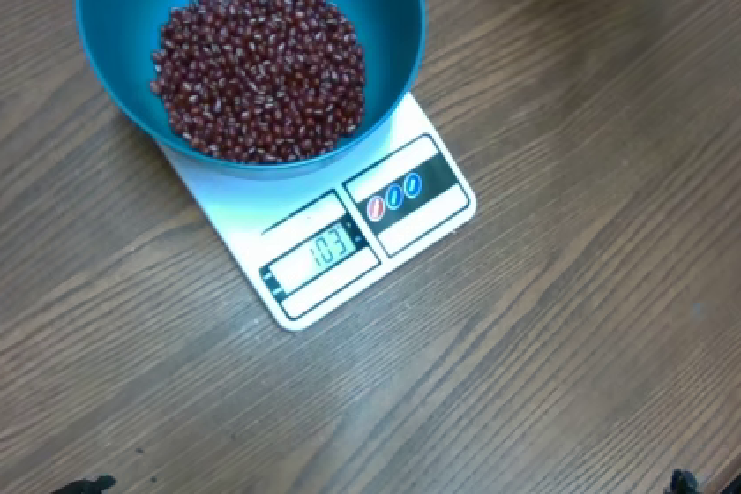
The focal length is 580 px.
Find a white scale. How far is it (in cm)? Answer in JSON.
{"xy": [321, 230], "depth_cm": 35.7}
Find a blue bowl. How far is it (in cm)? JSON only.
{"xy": [120, 18], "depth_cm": 29.7}
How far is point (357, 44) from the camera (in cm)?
34.8
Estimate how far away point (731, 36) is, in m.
0.449
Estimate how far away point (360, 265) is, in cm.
36.1
